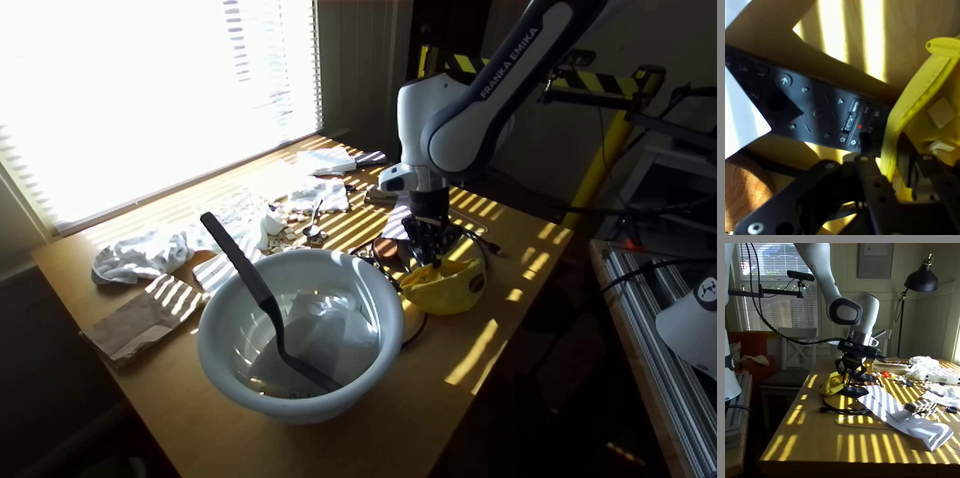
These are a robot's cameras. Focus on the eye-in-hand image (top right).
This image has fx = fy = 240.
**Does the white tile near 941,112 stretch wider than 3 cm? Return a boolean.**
false

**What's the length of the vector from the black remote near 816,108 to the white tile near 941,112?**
9.0 cm

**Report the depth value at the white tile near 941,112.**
17.2 cm

